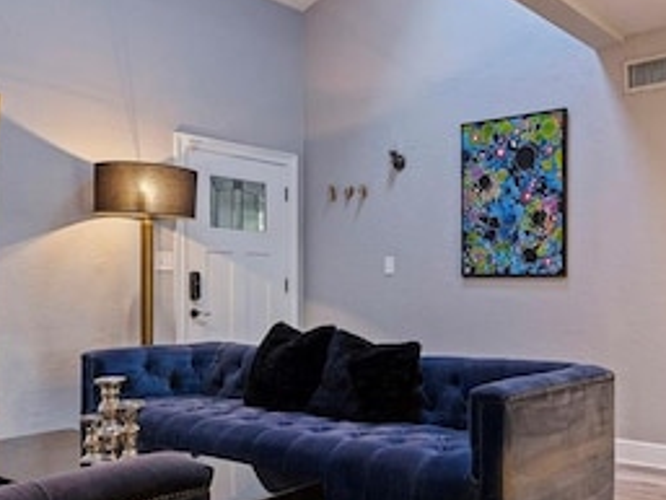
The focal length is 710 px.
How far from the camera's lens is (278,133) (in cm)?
593

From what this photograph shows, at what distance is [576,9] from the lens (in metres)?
3.73

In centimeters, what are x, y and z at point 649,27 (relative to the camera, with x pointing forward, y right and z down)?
(401, 187, -131)

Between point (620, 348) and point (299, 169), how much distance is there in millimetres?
3042

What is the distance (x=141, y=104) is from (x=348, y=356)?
103 inches

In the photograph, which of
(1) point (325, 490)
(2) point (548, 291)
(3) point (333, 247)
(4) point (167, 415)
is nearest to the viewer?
(1) point (325, 490)

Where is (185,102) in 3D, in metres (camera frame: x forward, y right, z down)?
(5.34, -0.99, -1.04)

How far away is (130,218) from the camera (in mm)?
5015

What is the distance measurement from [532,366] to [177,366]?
7.52 feet

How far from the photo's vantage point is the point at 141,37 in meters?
5.13

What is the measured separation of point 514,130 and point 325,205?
5.89ft

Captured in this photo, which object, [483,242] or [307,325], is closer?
[483,242]

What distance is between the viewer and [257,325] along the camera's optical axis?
18.5 feet

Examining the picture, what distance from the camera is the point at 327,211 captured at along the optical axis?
5.84 m

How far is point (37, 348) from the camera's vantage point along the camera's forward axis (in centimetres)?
455

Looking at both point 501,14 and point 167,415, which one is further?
point 501,14

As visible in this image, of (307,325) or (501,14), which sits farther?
(307,325)

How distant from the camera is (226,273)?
18.0 feet

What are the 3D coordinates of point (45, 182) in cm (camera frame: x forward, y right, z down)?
(468, -169, -40)

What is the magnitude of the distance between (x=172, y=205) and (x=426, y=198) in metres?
1.74

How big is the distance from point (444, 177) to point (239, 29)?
1985 millimetres

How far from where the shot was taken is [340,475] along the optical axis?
2.74 metres

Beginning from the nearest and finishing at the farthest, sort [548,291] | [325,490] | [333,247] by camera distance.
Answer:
[325,490]
[548,291]
[333,247]
